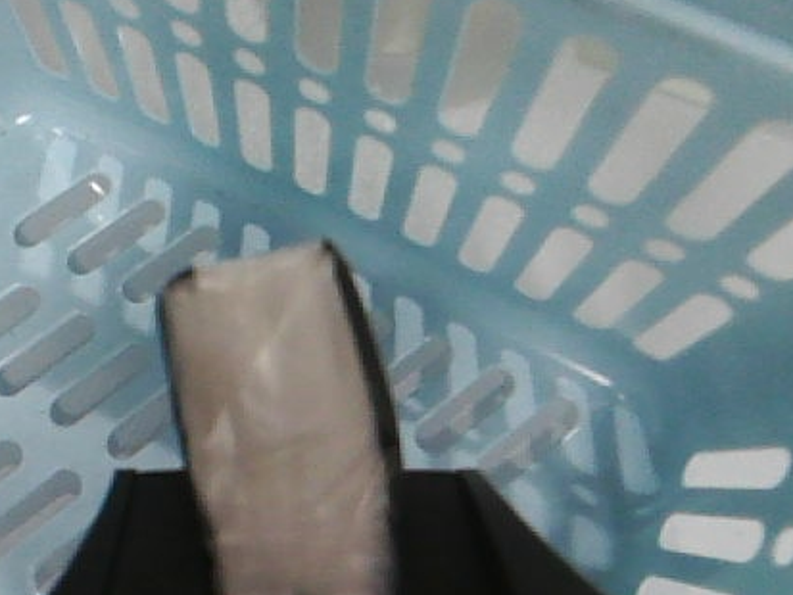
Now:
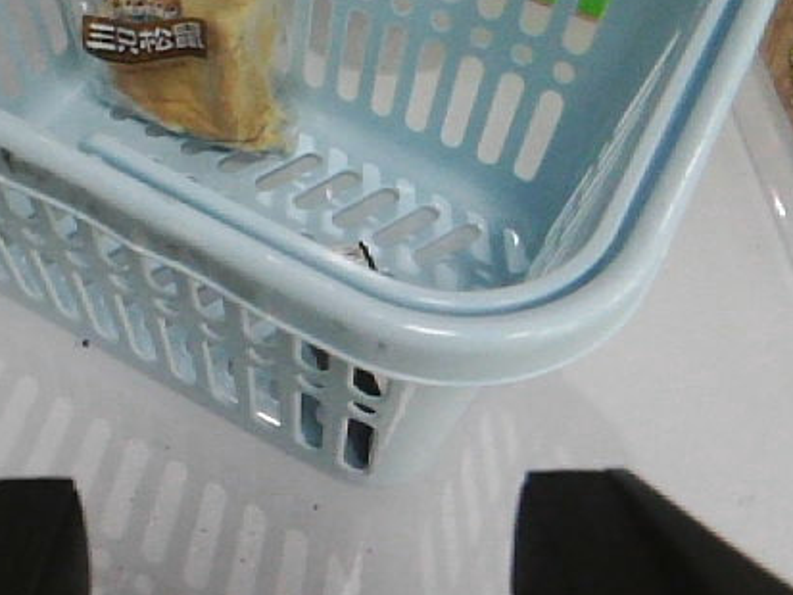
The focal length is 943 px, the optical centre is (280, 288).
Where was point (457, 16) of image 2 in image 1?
[553, 187]
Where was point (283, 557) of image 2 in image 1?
out of view
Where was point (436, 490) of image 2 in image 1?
out of view
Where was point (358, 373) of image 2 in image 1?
out of view
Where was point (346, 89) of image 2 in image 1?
[363, 193]
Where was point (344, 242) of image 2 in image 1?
hidden
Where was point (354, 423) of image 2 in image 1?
out of view
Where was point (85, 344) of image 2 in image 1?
out of view
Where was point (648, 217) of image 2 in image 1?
out of view
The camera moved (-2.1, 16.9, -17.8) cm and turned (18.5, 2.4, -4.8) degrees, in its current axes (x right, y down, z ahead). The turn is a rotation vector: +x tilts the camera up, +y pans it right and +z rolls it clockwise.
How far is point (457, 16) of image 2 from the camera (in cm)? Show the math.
Match in image 1: (553, 187)
Lens distortion: small
Corrected for the turn = (553, 187) rotated by (-18.5, -2.4, 4.8) degrees = (510, 516)
Disparity in y = 516 - 16 = 500 px
Pixels from centre = 516 - 288 = 228 px
Depth = (focal length * move down - pixels from centre * move ahead) / disparity = (943 * 16.9 - 228 * (-17.8)) / 500 = (15936.7 - (-4058.4)) / 500 = 19995.1 / 500 = 40.0 cm
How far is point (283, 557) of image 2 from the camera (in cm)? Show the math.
Match in image 1: out of view, so can't triangulate
Estimated depth: about 37.3 cm
